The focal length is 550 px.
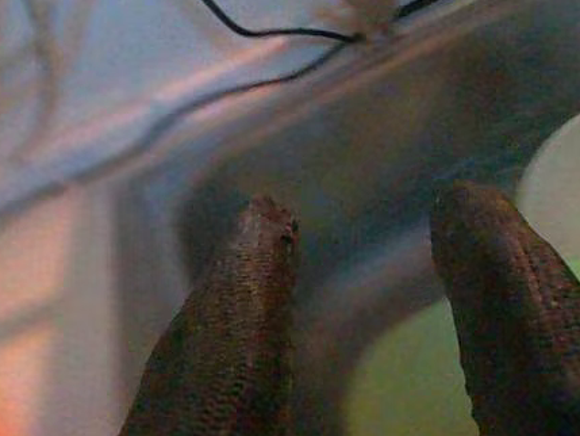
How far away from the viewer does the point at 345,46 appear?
1.650 ft

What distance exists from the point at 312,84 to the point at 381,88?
59 millimetres

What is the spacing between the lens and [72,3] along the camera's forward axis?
433 mm

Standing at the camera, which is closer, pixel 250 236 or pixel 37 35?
pixel 250 236

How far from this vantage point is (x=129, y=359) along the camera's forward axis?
223 millimetres

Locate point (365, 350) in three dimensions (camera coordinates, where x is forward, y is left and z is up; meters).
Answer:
(0.419, -0.058, -0.100)

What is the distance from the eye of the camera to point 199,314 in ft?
0.228

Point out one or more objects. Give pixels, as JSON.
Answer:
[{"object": "green plate", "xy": [431, 396]}]

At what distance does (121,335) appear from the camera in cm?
24.3

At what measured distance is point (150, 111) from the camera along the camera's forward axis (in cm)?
48.4

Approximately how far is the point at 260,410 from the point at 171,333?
1.5 cm

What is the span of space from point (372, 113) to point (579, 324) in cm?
40.1

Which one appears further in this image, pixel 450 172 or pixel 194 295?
pixel 450 172

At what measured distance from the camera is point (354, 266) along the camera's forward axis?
46.8 centimetres

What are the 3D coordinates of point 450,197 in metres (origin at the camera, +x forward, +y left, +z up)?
(0.091, -0.027, 0.003)

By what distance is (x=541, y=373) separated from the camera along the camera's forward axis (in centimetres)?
5.9

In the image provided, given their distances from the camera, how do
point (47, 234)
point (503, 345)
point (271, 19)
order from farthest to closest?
point (271, 19), point (47, 234), point (503, 345)
